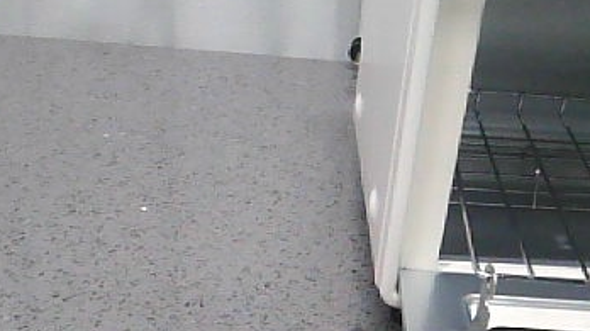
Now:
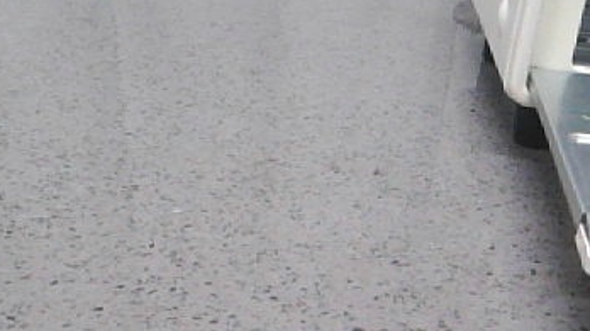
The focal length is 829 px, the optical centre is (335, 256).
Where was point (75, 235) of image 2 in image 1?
out of view
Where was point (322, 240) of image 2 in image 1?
out of view
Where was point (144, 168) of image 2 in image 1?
out of view
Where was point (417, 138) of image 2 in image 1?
[297, 323]
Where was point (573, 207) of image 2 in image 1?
out of view
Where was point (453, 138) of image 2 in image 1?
[332, 319]
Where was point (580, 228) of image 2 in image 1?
out of view
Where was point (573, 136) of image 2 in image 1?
out of view
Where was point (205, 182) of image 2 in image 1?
out of view
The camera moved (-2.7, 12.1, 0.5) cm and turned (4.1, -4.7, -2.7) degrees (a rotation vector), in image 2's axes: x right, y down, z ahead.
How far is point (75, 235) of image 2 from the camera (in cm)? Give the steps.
In image 1: out of view, so can't triangulate
Estimated depth ≈ 29.5 cm
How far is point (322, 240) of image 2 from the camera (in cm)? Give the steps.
In image 1: out of view, so can't triangulate
Estimated depth ≈ 30.7 cm
